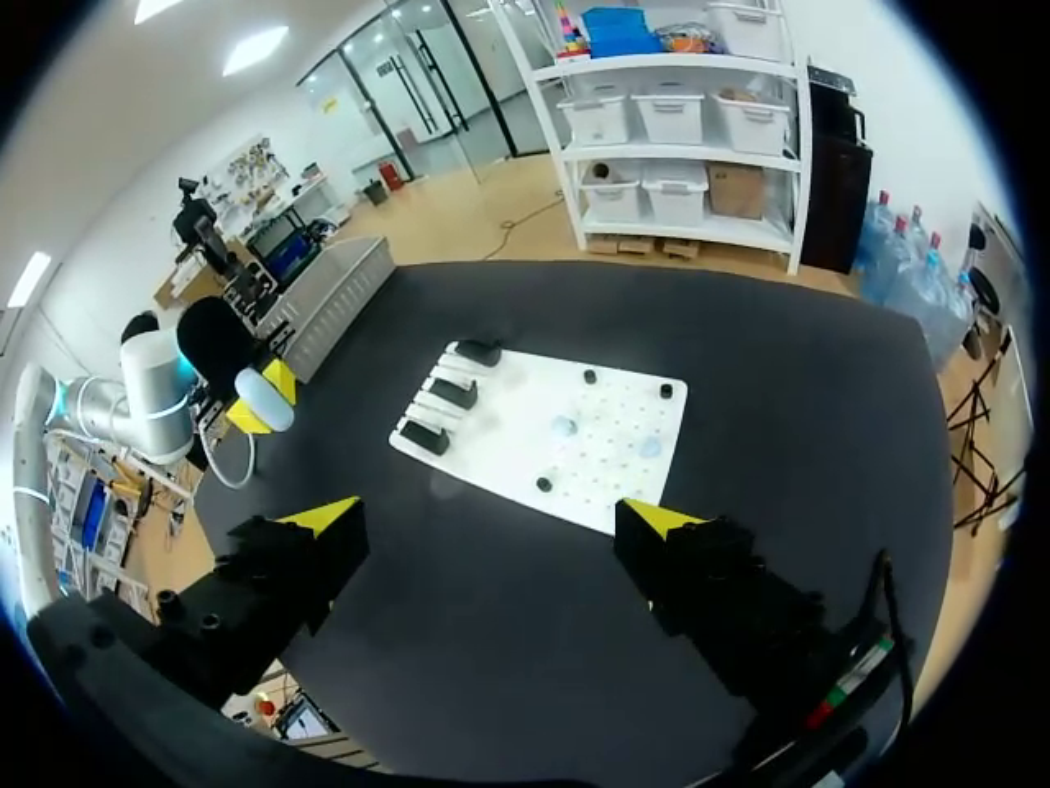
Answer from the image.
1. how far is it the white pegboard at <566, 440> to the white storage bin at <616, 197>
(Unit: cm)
150.4
